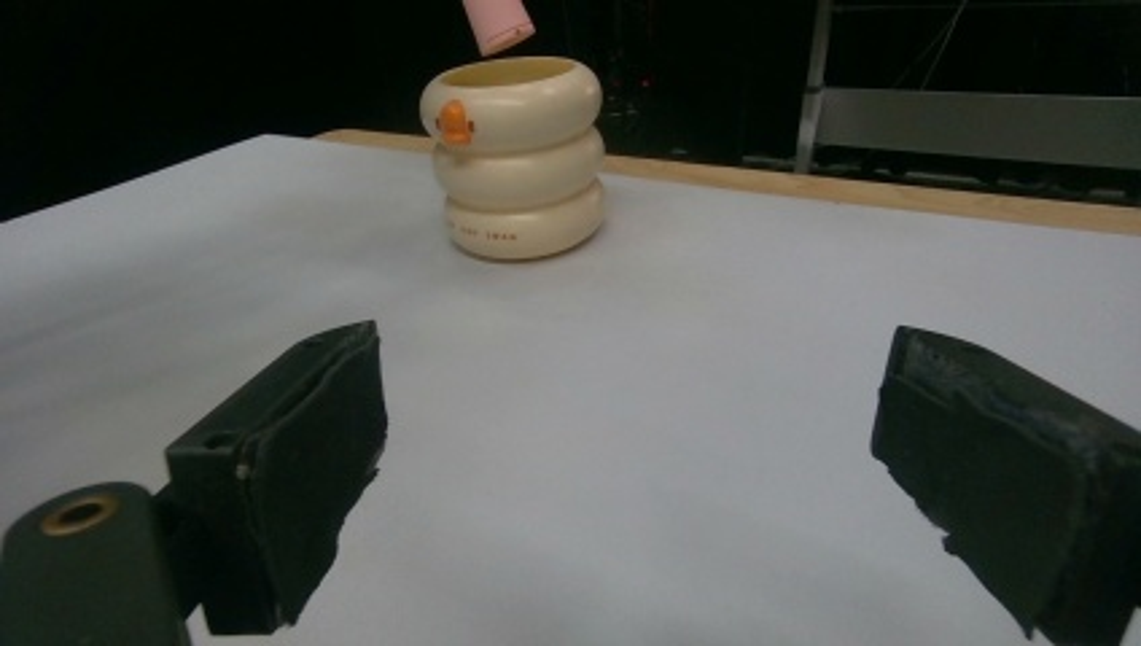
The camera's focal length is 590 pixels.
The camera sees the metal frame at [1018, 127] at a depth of 133.4 centimeters.
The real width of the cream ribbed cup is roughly 9.6 centimeters.
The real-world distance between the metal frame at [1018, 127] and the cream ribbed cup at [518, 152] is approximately 151.6 centimeters.
